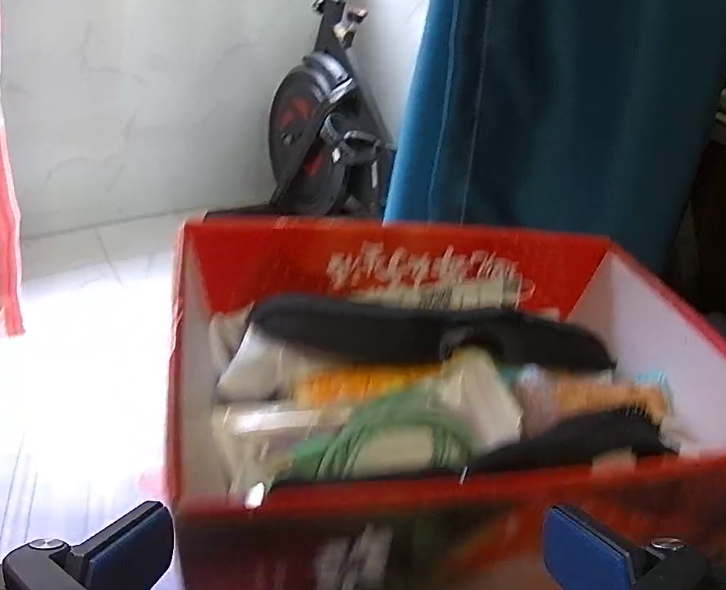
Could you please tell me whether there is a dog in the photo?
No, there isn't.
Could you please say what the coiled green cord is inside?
The red box
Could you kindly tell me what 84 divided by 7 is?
12
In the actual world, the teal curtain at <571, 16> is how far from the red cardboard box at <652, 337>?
Approx. 26.8 centimeters
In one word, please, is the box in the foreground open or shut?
Open
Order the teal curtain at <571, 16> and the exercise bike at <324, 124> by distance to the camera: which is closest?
The teal curtain
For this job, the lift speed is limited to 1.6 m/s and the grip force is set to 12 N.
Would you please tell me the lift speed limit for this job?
1.6 m/s
